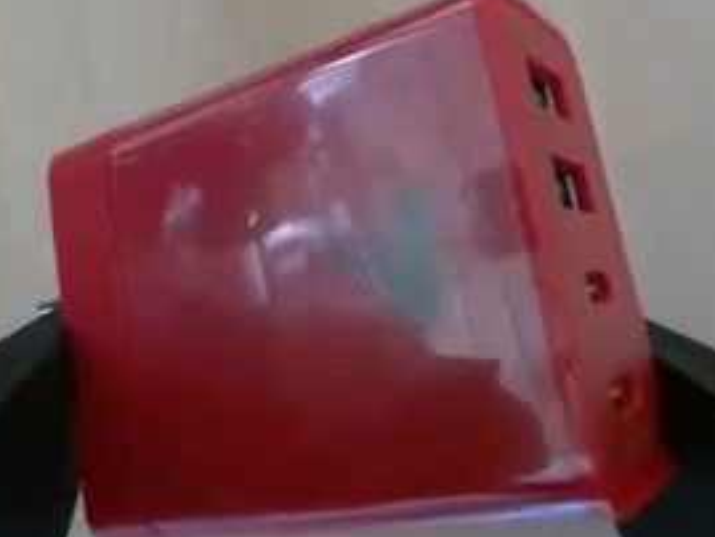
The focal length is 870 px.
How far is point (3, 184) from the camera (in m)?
0.157
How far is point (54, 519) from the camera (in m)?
0.088
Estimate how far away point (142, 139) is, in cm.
9.4
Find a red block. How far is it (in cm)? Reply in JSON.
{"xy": [357, 320], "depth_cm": 8.0}
